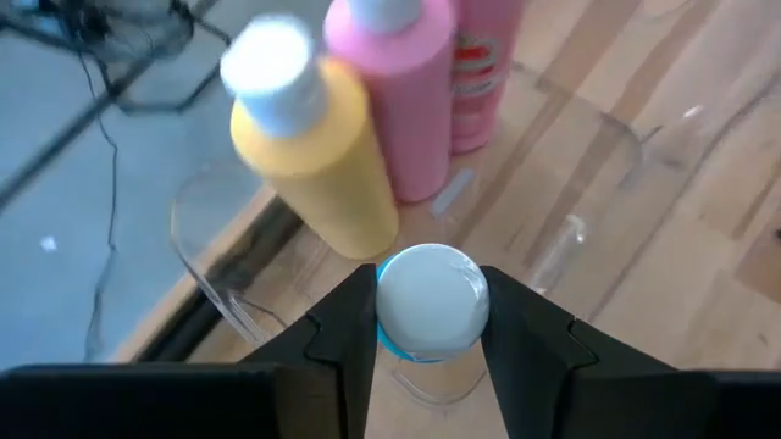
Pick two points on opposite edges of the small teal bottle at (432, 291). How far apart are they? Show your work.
True size ≈ 2.6 cm
Edge pixels: (432, 244), (432, 362)
Size in the image = 362 - 244 = 118 px
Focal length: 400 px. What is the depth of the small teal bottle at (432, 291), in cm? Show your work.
Depth = focal length · true size / size in the image = 400 · 2.6 / 118 = 8.8 cm
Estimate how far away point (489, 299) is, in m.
0.091
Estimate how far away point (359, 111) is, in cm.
13.3
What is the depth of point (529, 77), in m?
0.287
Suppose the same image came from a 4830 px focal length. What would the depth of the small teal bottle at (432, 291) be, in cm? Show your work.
Depth = focal length · true size / size in the image = 4830 · 2.6 / 118 = 106.4 cm
